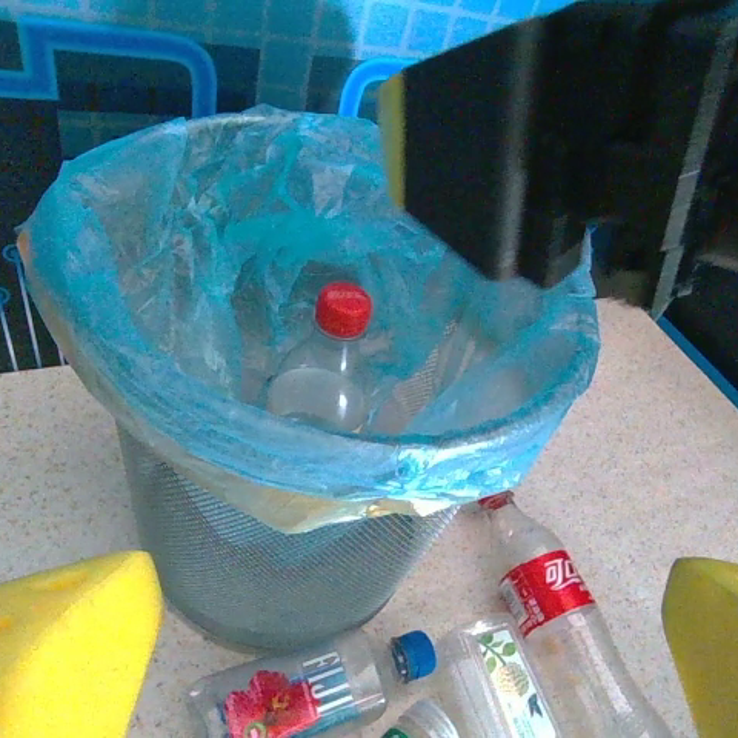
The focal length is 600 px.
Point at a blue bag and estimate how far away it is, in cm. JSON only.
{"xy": [188, 308], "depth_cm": 34.3}
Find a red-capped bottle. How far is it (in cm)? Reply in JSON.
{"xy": [326, 371], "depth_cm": 35.6}
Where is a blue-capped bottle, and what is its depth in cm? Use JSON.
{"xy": [312, 683], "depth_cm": 36.5}
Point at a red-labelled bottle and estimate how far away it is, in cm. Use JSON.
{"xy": [555, 608], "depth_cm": 44.5}
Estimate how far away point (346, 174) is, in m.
0.329
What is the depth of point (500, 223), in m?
0.144
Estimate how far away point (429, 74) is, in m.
0.140
